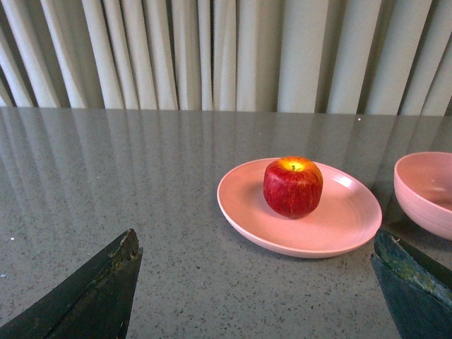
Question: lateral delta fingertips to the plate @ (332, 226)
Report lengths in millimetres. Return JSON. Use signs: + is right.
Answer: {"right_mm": 115}

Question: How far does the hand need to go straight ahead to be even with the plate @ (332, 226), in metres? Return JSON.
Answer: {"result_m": 0.175}

